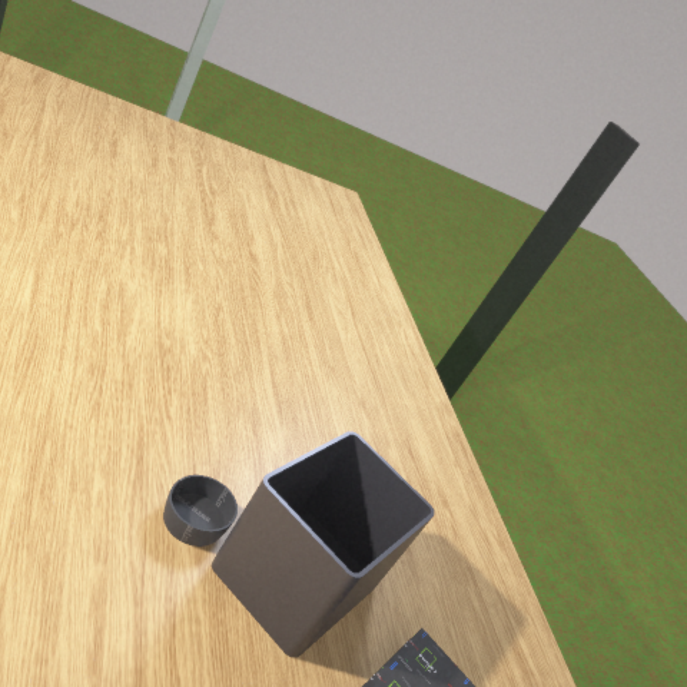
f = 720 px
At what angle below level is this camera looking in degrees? 30
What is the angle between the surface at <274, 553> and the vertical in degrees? 0
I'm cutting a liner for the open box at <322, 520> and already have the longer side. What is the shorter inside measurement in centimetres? 10.8
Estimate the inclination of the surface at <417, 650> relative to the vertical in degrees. 90
